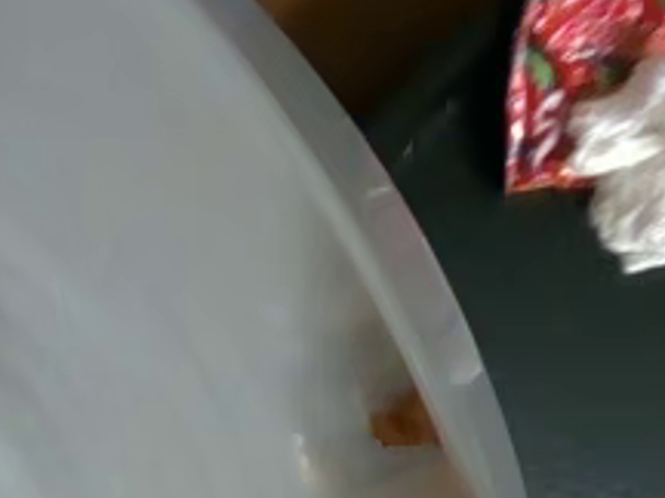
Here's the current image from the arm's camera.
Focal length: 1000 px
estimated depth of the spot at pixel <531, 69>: 9.2 inches.
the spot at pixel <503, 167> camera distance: 9.8 inches.
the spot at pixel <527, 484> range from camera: 10.2 inches.
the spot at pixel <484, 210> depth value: 9.9 inches.
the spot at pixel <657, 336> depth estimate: 10.5 inches.
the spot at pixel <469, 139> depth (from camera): 9.7 inches.
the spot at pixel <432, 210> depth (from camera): 9.7 inches.
